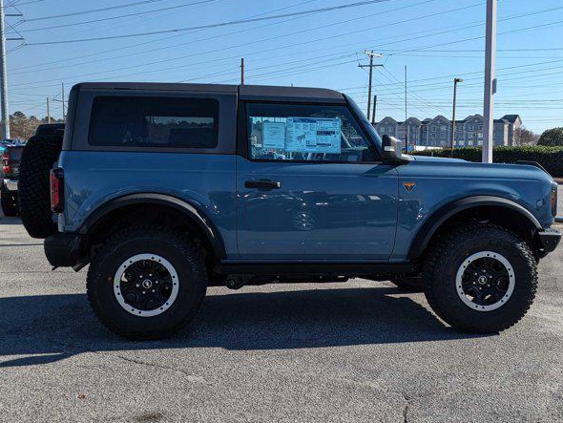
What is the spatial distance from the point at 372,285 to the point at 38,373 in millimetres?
4003

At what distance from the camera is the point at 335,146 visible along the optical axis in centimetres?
490

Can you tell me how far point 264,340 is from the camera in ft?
15.5

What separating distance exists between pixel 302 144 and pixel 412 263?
1.40 meters

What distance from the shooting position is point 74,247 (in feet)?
14.9

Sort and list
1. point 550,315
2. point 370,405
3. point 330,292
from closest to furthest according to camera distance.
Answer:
point 370,405 < point 550,315 < point 330,292

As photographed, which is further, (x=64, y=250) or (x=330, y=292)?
(x=330, y=292)

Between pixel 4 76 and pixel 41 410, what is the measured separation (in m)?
28.7

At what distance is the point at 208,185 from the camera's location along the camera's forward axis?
4.67 m

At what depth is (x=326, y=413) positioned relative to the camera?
3327 millimetres

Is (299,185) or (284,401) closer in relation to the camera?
(284,401)

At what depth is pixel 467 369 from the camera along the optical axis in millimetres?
4100

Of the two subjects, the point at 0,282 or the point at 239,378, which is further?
the point at 0,282

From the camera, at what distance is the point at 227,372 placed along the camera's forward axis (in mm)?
3979

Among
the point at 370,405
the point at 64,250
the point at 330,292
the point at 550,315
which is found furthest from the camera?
the point at 330,292

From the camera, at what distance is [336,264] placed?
4.83 metres

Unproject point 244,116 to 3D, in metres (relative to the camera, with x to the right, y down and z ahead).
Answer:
(-0.31, -0.79, 4.85)

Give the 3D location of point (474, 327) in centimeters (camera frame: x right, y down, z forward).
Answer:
(163, 97, 488)

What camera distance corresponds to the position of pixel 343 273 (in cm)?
487

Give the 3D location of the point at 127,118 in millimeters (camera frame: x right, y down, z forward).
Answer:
(-1272, -764, 4772)

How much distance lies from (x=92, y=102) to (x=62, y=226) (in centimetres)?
104

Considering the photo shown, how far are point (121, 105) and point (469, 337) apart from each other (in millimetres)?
3483

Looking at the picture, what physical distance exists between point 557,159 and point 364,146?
3565 cm
